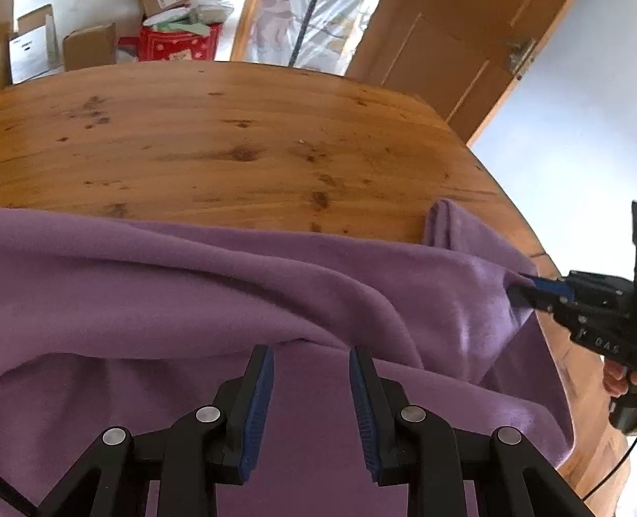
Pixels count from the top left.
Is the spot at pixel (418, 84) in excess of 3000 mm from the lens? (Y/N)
N
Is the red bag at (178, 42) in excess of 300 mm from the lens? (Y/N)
Y
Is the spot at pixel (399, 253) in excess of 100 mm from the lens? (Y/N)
Y
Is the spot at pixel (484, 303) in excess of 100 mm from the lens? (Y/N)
Y
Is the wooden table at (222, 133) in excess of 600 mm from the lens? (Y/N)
N
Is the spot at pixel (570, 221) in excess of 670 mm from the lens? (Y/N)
Y
